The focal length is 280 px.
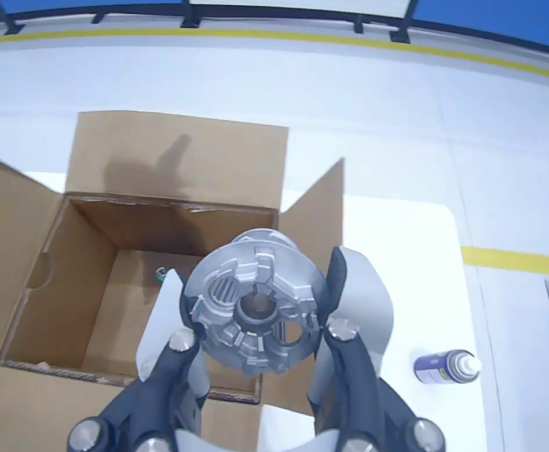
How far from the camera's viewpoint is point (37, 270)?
1.070 ft

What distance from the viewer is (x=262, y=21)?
2075 mm

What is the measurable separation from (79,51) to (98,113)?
2.079 meters

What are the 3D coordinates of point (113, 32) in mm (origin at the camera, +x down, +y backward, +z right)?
(-1361, -2007, -1130)

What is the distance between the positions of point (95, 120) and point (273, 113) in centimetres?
132.0

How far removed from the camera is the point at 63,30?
2013 mm

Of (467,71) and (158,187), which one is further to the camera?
(467,71)

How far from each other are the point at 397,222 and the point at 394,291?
0.139m

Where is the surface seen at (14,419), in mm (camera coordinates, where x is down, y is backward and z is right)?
(187, -236, -253)

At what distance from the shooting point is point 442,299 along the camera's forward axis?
18.61 inches

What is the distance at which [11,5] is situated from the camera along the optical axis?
1.928 meters

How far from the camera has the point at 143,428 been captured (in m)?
0.059

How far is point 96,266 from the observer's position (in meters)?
0.442

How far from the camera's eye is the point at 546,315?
1.052 meters

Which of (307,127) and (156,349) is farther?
(307,127)

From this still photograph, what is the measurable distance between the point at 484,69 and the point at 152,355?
8.366 feet

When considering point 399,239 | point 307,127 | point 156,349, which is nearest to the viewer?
point 156,349

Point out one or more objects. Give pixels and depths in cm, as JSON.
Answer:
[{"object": "spray can", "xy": [442, 365], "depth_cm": 36.5}, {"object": "grey metal hub", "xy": [255, 313], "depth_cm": 10.7}]
